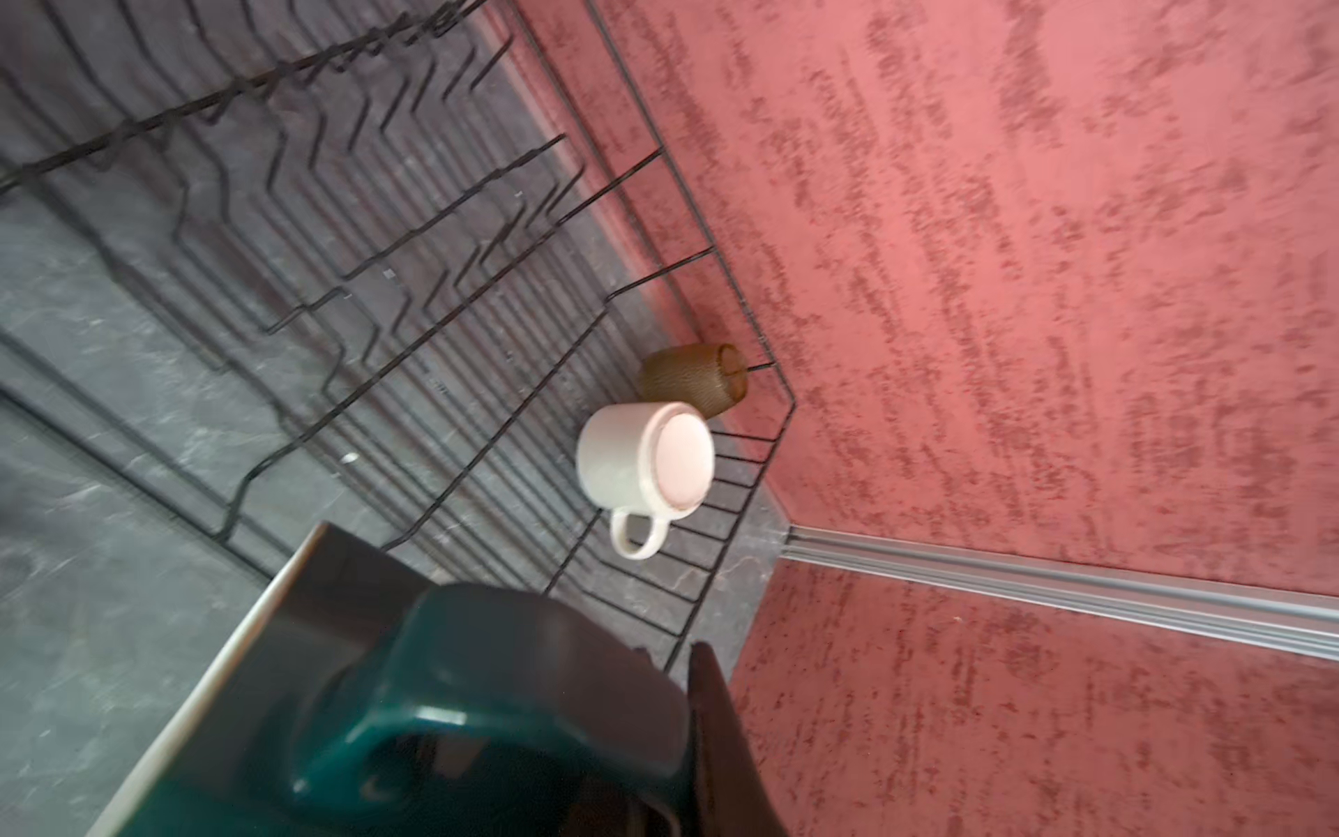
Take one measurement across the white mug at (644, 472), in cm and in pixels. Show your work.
True size: about 10.5 cm
Edges: (592, 500), (710, 438)
Apparent size = sqrt((710 - 592)^2 + (500 - 438)^2) = 133 px
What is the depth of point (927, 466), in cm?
48.0
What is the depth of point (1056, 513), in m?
0.442
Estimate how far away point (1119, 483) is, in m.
0.387
